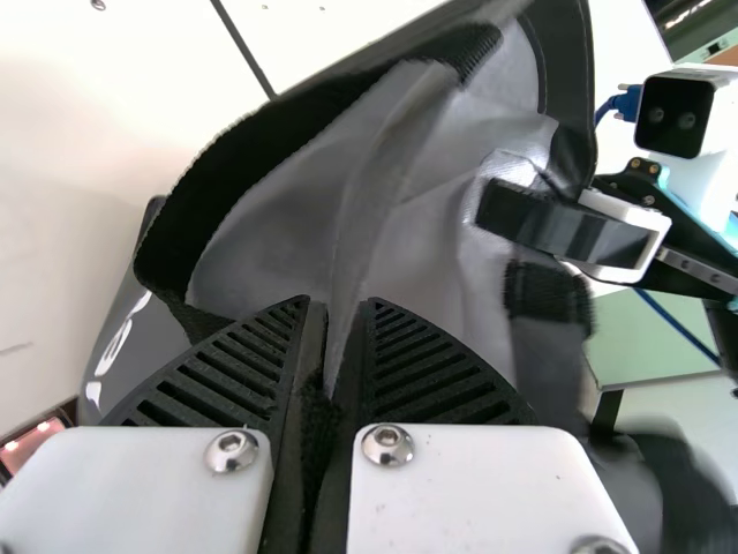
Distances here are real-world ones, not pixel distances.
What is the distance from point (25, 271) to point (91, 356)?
3.51 inches

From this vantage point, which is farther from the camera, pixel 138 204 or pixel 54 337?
pixel 138 204

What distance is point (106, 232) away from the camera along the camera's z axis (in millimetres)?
431

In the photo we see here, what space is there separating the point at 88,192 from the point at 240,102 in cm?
24.0

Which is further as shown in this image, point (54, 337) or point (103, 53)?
point (103, 53)

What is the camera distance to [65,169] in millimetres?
423

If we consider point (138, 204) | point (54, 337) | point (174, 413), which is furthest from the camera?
point (138, 204)

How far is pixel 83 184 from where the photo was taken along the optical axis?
430mm

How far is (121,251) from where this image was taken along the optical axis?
0.435 m

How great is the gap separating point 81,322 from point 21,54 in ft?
0.879

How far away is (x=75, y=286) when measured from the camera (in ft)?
1.309

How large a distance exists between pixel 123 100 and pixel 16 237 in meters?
0.190

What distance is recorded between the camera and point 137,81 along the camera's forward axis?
502mm

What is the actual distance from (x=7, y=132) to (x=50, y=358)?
0.684ft

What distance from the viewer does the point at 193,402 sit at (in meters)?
0.082

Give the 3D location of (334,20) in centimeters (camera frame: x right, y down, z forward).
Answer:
(-6.1, -44.5, 79.8)

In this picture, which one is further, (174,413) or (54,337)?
(54,337)

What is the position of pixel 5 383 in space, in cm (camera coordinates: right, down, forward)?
(-28.3, 8.8, 34.6)

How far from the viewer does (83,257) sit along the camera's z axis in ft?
1.347

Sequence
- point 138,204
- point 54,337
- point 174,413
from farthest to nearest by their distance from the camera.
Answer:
point 138,204
point 54,337
point 174,413

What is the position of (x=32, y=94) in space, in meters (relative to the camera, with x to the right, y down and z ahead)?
(-0.321, -0.168, 0.425)

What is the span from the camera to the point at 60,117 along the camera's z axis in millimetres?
435

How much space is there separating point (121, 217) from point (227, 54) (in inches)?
11.50
